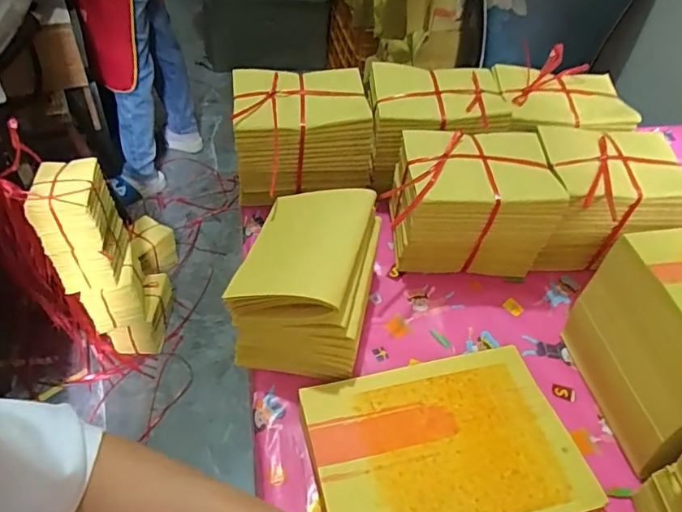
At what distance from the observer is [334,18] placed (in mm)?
2061

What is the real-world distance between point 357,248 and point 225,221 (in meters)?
1.228

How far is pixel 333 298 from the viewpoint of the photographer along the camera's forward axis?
1.467 ft

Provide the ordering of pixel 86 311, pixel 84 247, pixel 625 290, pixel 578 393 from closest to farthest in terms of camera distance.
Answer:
pixel 625 290
pixel 578 393
pixel 84 247
pixel 86 311

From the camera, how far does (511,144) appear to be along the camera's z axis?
581 mm

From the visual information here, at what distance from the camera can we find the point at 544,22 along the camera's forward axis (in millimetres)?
1206

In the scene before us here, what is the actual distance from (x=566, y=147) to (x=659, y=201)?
11.3 cm

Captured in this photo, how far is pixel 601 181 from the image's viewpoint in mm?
557

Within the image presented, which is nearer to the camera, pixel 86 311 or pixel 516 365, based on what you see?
pixel 516 365

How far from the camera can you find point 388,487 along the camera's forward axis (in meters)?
0.434

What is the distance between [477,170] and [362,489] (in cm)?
34.4

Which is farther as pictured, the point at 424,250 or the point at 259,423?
the point at 424,250

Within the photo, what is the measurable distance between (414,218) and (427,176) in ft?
0.154

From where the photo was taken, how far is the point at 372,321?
0.572 m

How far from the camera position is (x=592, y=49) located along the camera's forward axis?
1284 mm

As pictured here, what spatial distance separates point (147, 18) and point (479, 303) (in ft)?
4.724

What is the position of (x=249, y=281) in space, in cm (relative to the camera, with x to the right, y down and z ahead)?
(-8.4, 2.4, 47.1)

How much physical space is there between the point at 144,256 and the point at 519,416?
1193 millimetres

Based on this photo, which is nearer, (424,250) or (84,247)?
(424,250)

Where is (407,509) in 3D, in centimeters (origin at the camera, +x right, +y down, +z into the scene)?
(5.4, 20.8, 42.4)

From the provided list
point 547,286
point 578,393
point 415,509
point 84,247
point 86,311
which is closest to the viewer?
point 415,509

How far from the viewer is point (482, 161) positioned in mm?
563

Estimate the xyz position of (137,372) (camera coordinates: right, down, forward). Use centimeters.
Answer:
(-51.9, 29.8, 130.3)
